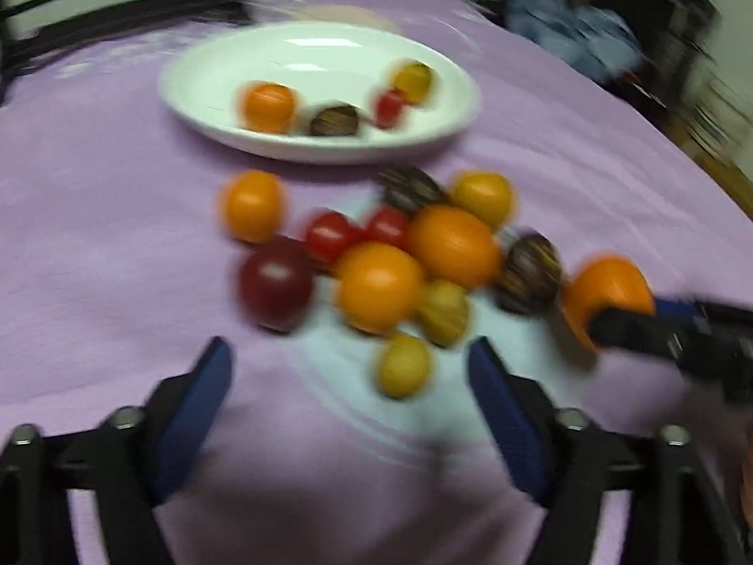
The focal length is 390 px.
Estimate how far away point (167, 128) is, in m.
0.28
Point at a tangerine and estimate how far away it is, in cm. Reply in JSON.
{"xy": [455, 246], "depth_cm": 17.5}
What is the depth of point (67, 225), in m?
0.20
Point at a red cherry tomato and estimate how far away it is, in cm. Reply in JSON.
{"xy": [388, 224], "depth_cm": 19.4}
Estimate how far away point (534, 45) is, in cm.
53.5
